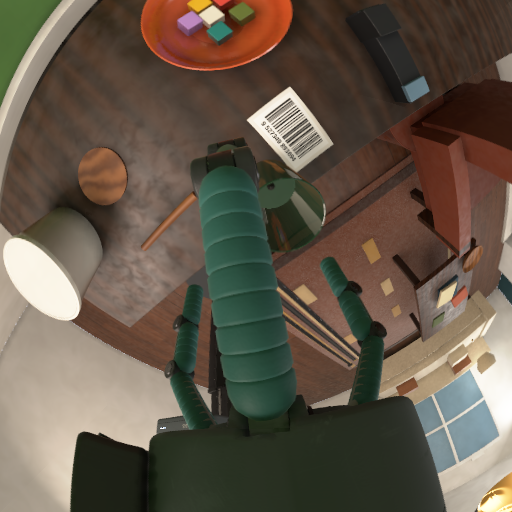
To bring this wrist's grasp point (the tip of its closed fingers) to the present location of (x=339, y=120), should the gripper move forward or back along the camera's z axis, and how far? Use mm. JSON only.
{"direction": "forward", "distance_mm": 96}

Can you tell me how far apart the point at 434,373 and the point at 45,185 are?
4.610m

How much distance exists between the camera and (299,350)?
7.561 ft

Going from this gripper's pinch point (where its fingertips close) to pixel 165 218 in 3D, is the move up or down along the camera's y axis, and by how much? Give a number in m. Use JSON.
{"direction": "up", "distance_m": 0.053}

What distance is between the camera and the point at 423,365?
2233 millimetres

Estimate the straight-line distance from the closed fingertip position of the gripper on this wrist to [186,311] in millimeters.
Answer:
77

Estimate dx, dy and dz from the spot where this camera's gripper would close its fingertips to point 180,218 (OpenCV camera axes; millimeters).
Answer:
(-123, -52, 171)

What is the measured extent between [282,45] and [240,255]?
329 mm

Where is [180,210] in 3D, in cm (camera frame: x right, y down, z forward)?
(-11.6, -7.0, 31.9)

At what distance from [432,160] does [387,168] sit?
0.551 metres

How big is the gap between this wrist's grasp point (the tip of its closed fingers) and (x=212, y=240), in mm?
129

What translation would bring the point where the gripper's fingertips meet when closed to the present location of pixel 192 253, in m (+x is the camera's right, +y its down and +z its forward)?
(-0.113, 0.005, 0.214)

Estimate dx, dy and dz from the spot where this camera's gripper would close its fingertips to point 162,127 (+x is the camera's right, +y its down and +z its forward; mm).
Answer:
(-131, -173, 81)

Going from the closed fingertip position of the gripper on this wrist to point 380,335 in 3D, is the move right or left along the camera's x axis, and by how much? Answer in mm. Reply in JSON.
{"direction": "right", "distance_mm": 83}

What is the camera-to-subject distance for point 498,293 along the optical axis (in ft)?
8.009

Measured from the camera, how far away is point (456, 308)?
1598mm

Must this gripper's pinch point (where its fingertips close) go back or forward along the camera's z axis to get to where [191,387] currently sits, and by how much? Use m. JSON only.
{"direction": "back", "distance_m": 0.060}

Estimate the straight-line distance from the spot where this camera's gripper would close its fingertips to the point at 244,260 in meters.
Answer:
0.131

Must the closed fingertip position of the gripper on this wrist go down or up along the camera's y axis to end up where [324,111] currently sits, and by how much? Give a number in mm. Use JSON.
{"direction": "up", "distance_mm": 202}

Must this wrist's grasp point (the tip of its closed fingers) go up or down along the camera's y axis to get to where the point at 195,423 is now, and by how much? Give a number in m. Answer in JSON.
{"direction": "down", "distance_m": 0.096}
